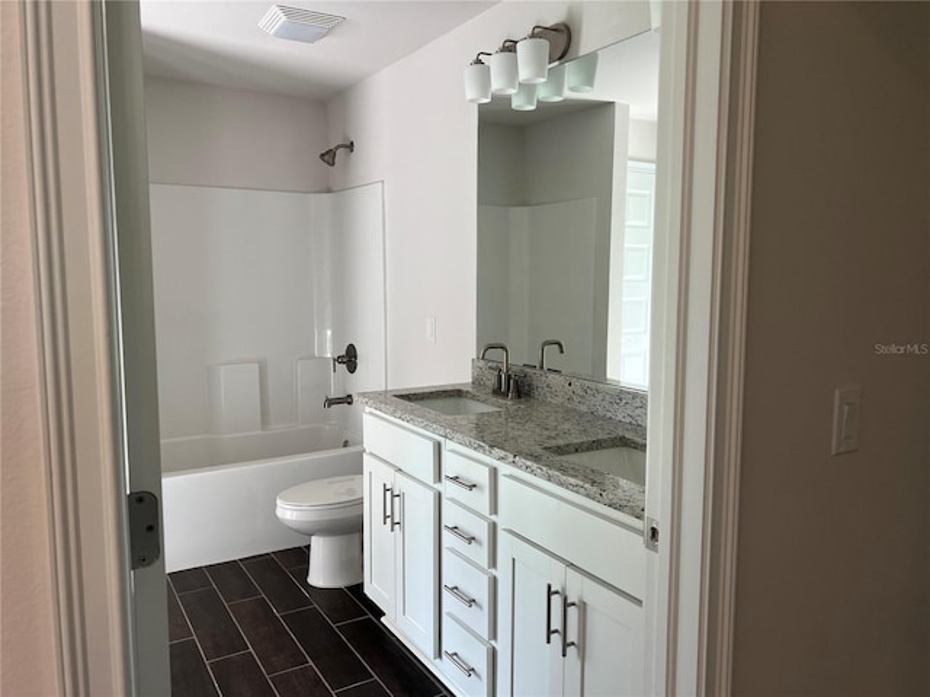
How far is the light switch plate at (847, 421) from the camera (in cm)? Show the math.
Endpoints: (847, 387), (844, 453)
Actual span ≈ 12.2 cm
Span in pixels = √((847 - 844)² + (453 - 387)²) = 66 px
Focal length ≈ 730 px
Distance from the camera = focal length × actual span / span in pixels = 730 × 12.2 / 66 = 134.9 cm
